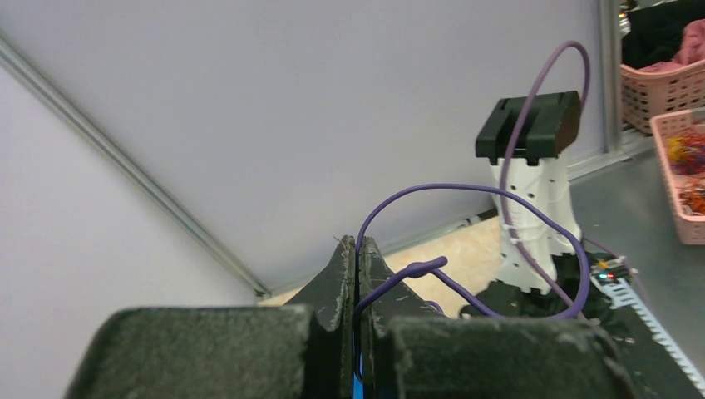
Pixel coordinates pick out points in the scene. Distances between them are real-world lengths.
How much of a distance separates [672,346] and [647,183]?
36.0 cm

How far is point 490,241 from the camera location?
0.83m

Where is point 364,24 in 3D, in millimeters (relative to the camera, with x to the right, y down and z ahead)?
(12, -327, 667)

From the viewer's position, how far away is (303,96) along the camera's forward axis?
0.75 metres

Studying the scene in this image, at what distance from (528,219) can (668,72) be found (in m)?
0.57

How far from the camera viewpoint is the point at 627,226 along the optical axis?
2.315 feet

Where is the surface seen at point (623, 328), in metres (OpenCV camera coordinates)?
(0.433, 0.211, 0.578)

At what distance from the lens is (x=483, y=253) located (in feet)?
2.68

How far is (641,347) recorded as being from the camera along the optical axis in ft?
1.82

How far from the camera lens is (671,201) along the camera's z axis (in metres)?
0.66

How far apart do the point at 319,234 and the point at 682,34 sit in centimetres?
93.5

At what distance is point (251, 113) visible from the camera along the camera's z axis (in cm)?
76.5

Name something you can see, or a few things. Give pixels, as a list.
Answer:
- thin purple cable (466,187)

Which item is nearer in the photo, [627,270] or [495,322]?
[495,322]

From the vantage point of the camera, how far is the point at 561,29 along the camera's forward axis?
68.8cm

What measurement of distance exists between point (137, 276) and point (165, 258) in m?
0.09

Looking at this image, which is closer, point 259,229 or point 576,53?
point 576,53

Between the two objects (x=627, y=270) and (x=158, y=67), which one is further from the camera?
(x=158, y=67)
